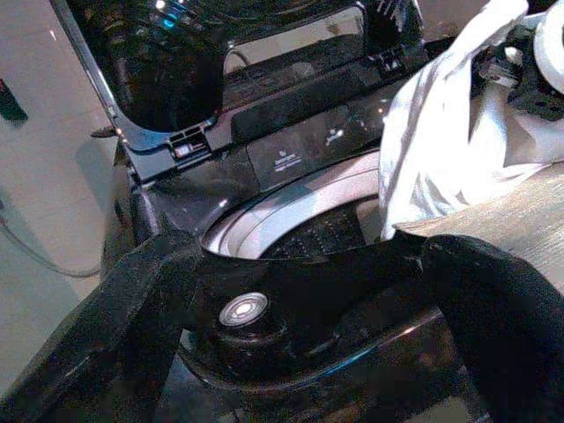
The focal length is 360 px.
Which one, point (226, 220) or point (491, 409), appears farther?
point (226, 220)

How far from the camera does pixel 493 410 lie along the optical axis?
0.244 feet

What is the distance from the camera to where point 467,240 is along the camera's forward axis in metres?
0.093

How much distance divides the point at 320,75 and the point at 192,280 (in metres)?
0.477

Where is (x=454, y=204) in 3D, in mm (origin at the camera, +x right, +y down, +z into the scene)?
(113, -6, 240)

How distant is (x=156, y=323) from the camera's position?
0.237 feet

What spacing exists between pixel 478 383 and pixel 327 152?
0.483 m

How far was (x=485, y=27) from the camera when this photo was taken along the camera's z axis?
0.735 feet

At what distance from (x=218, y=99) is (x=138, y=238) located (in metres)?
0.238

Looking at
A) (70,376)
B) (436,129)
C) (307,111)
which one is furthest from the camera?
(307,111)

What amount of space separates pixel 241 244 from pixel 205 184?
0.096 meters

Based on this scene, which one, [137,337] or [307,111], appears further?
[307,111]

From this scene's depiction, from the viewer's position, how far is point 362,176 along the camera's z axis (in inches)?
24.42

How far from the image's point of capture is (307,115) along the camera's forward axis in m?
0.525

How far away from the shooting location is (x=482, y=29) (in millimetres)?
225

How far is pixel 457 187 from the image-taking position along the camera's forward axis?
24.4cm

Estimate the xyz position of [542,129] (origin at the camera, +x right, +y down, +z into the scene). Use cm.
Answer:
(16.1, -5.3, 22.4)

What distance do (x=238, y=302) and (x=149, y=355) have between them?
0.094 m

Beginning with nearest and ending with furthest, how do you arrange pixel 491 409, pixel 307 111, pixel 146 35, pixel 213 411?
pixel 491 409 < pixel 213 411 < pixel 146 35 < pixel 307 111

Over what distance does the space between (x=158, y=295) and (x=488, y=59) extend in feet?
0.791

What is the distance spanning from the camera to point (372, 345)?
152mm

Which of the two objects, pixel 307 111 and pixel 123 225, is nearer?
pixel 123 225

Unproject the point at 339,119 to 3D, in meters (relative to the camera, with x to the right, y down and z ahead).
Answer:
(0.082, -0.143, 0.544)
